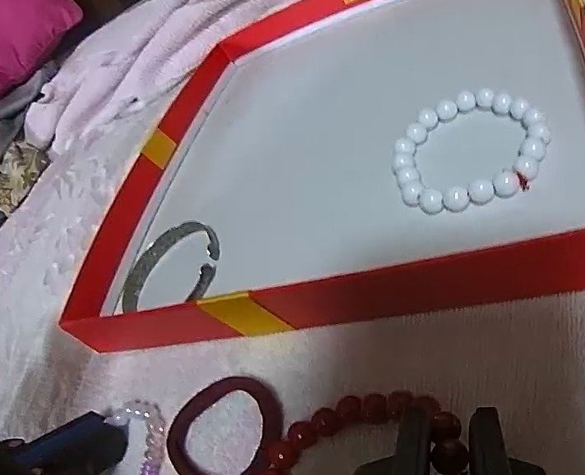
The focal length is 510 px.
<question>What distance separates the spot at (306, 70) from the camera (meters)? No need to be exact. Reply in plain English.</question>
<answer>Estimated at 0.33 m.</answer>
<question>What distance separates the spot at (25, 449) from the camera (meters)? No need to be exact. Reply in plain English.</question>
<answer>Estimated at 0.19 m.</answer>
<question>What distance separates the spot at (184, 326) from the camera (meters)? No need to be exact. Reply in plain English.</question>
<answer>Estimated at 0.21 m.</answer>
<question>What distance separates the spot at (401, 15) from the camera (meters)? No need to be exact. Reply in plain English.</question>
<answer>Estimated at 0.31 m.</answer>
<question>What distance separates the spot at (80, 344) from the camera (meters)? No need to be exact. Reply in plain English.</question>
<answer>Estimated at 0.29 m.</answer>
